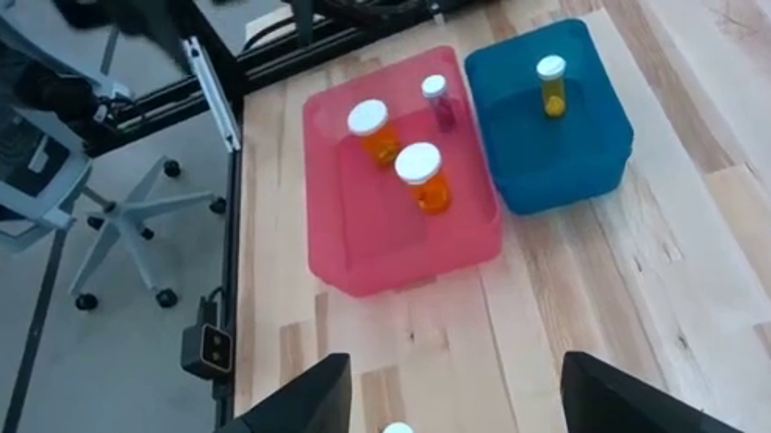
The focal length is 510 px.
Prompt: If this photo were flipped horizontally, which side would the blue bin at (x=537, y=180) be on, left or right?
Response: left

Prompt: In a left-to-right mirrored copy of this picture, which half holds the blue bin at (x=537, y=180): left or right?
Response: left

